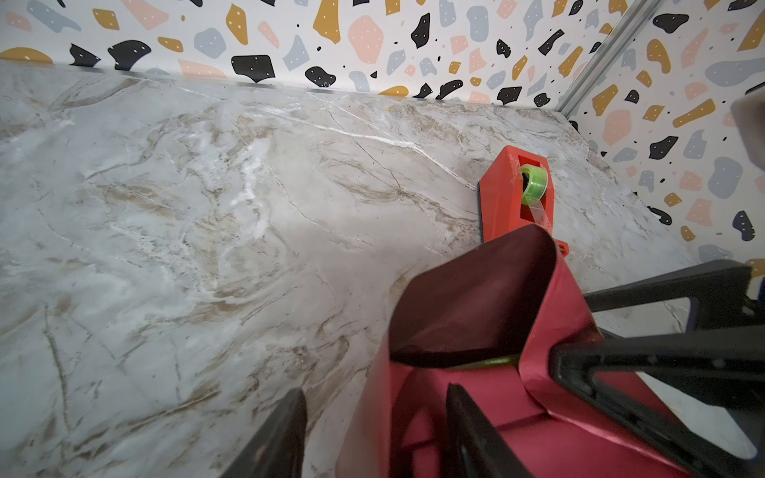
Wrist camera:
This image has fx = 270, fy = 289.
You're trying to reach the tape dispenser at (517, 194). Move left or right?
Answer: right
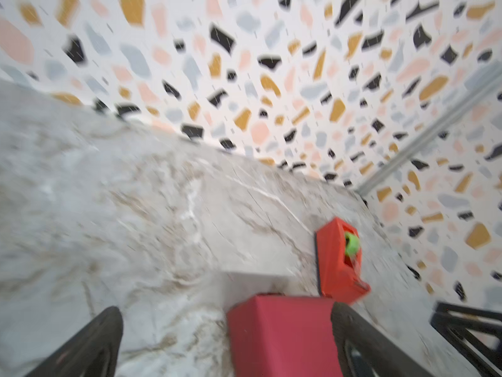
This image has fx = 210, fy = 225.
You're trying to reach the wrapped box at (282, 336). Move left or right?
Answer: right
